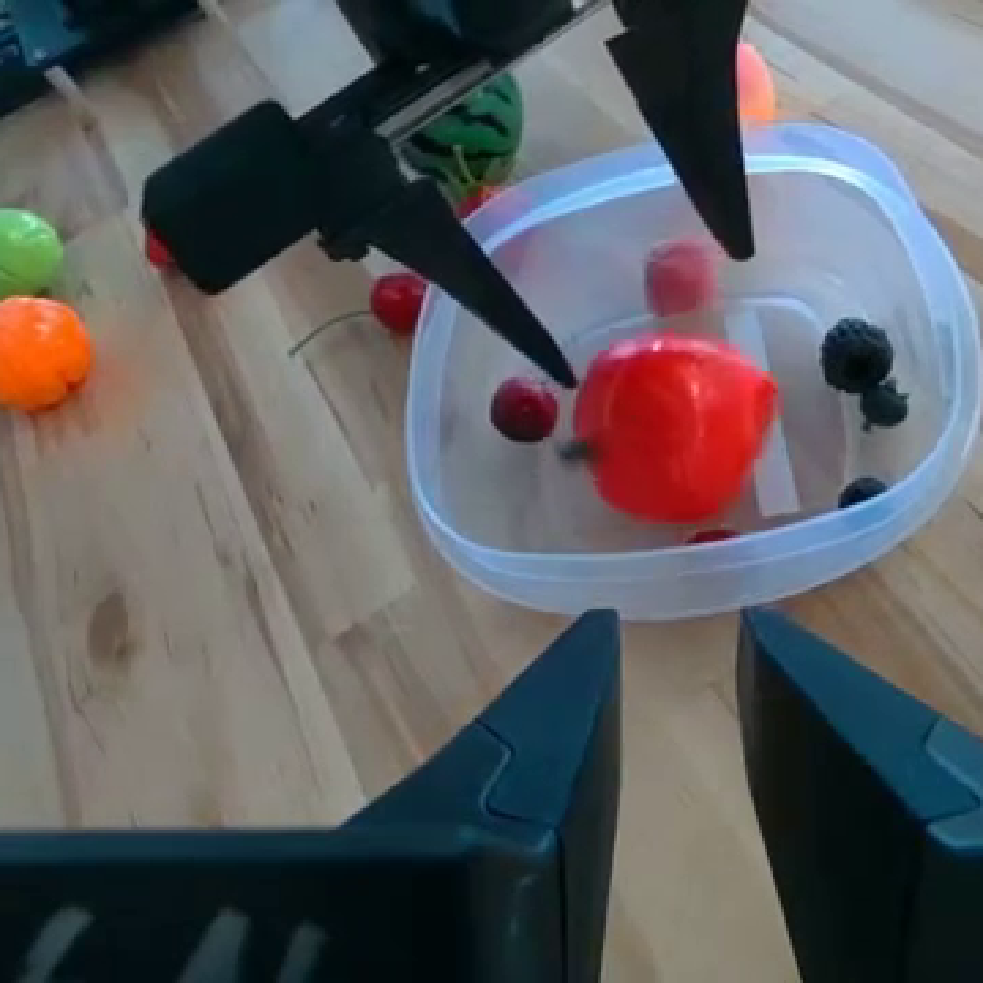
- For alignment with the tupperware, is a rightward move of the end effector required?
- yes
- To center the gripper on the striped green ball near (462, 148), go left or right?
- left
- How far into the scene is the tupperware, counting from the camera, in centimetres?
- 33.9 centimeters
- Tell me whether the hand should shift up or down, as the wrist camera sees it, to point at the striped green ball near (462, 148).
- up
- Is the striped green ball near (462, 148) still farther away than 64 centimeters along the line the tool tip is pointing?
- no
